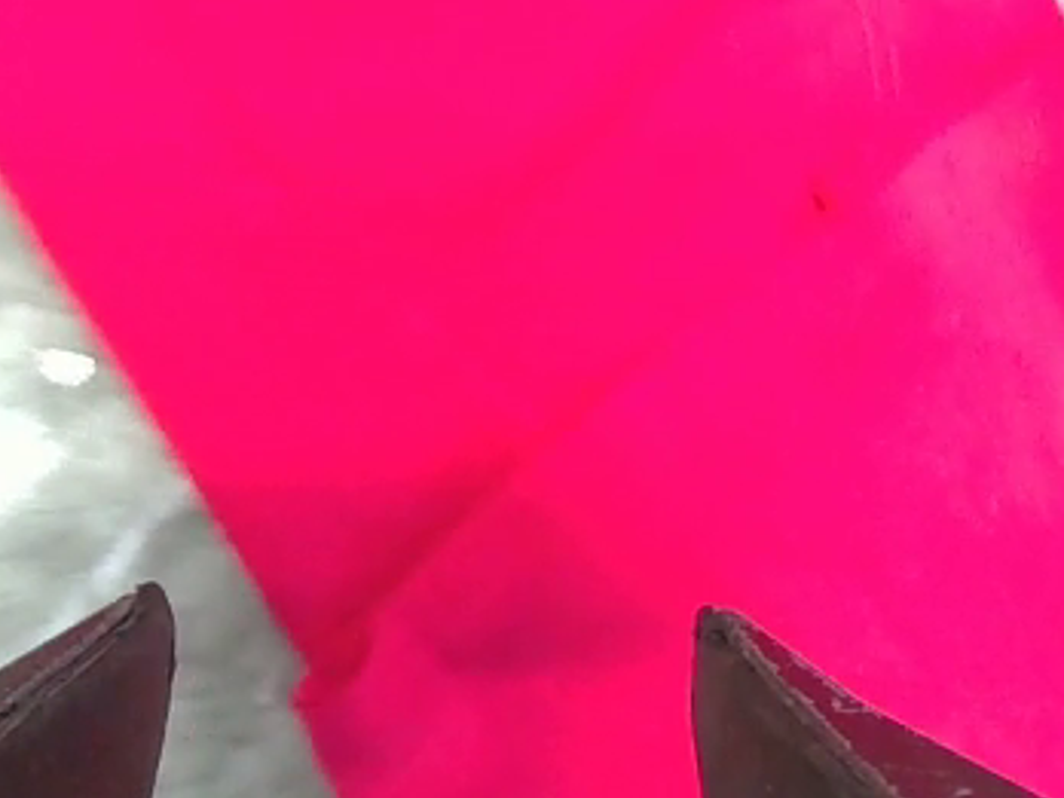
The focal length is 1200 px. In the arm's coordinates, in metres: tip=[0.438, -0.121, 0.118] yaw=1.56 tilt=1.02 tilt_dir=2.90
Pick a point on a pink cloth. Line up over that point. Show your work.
Pink cloth: pixel (600, 203)
Going straight down, the gripper lands at: (285, 620)
Error right in the picture ≈ 0.064 m
Error up in the picture ≈ 0.090 m
Picture right, in the arm's axes = (cos(yaw), sin(yaw)) = (cos(1.56), sin(1.56)) = (0.011, 1.000)
Picture up, in the arm's axes = (-sin(yaw), cos(yaw)) = (-1.000, 0.011)
Move = error right * picture right + error up * picture up = 0.064 * (0.011, 1.000) + 0.090 * (-1.000, 0.011) = (-0.089, 0.065) m
New position = tip + move = (0.438, -0.121) + (-0.089, 0.065) = (0.349, -0.056) m
Length of the move = sqrt((-0.089)^2 + 0.065^2) = 0.110 m
Lined up before the move (within 0.02 m)? 0.110 >= 0.02, so no
